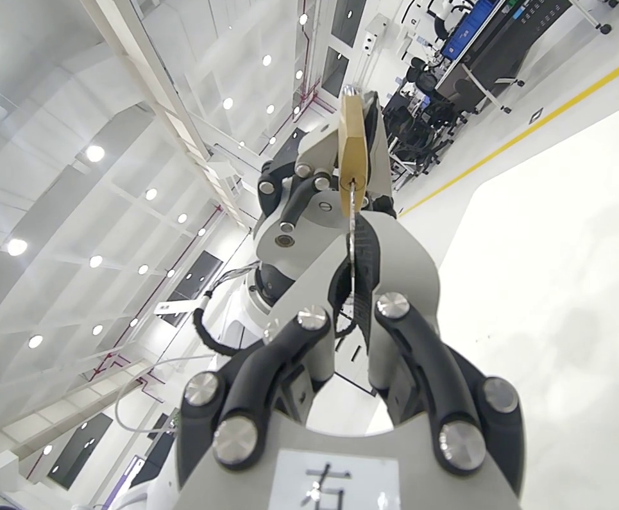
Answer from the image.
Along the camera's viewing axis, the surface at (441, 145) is 4.8 m out.
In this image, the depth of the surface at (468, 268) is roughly 0.5 m.
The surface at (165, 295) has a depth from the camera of 7.2 m.
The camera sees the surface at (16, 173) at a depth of 3.1 m.
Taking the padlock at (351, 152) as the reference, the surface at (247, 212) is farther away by 7.2 m.
